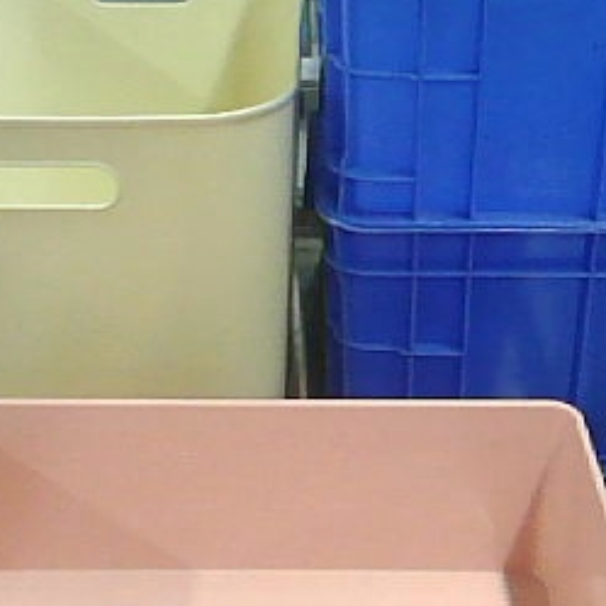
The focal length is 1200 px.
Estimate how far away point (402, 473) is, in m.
0.595
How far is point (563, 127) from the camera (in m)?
0.595
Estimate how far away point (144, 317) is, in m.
0.618
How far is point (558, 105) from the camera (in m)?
0.591
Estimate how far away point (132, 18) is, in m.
0.903
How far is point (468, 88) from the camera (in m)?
0.586
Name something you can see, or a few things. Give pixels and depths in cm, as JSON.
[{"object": "cream plastic basket", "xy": [42, 178], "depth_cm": 94.8}]
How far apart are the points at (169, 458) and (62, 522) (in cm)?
6.8
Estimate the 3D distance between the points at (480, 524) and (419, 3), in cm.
26.1
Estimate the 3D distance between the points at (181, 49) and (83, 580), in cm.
44.3
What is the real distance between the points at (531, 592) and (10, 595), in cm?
26.5
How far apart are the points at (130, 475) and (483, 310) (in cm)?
20.4
